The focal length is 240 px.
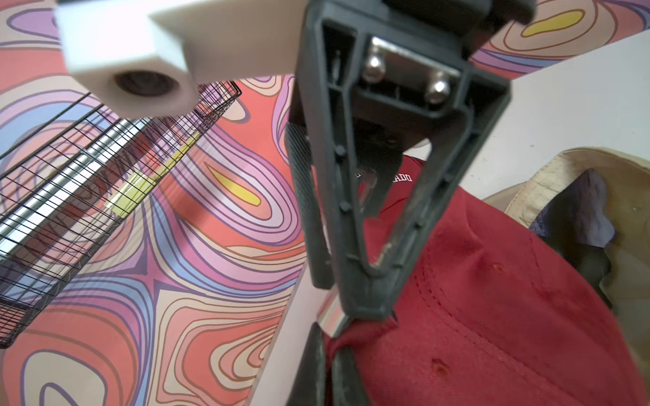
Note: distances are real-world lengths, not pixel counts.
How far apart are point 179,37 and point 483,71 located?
98 mm

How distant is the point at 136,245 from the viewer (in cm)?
42.2

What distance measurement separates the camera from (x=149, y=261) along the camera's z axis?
1.417ft

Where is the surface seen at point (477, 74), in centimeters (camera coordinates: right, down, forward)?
(4.7, -3.7, 7.3)

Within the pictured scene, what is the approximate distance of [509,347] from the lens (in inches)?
4.04

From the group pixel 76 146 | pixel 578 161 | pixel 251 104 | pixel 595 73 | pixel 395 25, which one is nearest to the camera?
pixel 395 25

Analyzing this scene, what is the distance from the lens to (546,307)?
0.403 feet

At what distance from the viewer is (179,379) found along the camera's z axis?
0.44 meters

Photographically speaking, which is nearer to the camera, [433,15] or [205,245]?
[433,15]

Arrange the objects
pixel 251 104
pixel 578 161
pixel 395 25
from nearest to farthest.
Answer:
pixel 395 25
pixel 578 161
pixel 251 104

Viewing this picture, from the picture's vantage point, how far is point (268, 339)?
56.3 centimetres

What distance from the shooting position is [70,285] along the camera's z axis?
36.2 centimetres

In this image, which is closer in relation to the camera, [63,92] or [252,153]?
[63,92]

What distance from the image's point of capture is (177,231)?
46.7 centimetres

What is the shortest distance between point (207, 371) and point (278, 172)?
43.4 cm

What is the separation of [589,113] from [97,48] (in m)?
0.60

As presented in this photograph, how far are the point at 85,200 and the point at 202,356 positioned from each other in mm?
329

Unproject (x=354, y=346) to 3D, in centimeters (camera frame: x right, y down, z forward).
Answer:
(1.1, 4.9, 8.8)

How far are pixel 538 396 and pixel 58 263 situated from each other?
545mm

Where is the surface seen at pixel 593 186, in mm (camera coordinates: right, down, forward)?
(293, -17, 260)

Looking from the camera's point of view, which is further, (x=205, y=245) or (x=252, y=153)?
(x=252, y=153)

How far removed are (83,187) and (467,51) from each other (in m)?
0.49

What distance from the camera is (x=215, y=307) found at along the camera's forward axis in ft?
1.62
